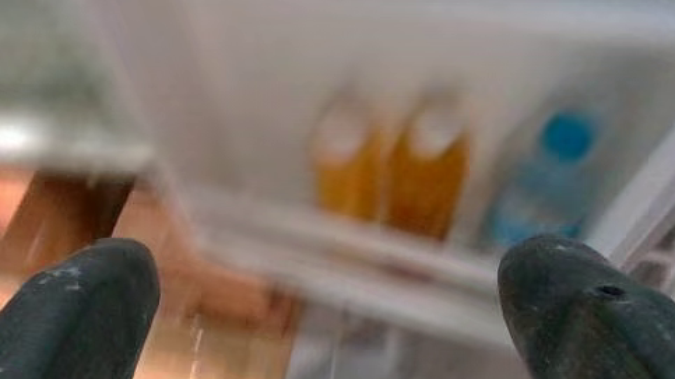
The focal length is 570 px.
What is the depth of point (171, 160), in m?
0.456
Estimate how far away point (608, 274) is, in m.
0.079
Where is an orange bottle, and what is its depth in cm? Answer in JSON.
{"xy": [344, 140], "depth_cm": 42.7}
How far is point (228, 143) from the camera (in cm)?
50.9
